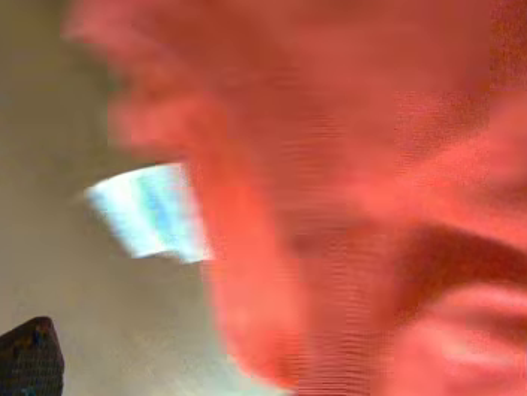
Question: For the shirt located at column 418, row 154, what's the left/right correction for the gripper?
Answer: Right: 3.8 cm

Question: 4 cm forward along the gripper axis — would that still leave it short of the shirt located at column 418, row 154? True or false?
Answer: True

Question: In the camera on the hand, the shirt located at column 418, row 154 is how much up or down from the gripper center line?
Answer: Up: 1.0 cm

